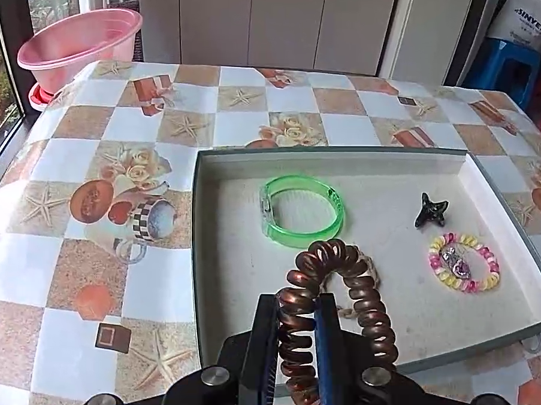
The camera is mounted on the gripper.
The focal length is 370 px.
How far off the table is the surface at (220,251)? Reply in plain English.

Measured up from the table, the surface at (220,251) is at 0.0 cm.

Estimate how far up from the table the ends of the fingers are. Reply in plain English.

The fingertips are 12.5 cm off the table.

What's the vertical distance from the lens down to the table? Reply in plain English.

The camera is 24.5 cm above the table.

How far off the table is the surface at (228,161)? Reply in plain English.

Measured up from the table, the surface at (228,161) is at 2.1 cm.

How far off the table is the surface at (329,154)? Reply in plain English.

The surface at (329,154) is 2.6 cm above the table.

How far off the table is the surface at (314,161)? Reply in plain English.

Relative to the table, the height of the surface at (314,161) is 1.8 cm.

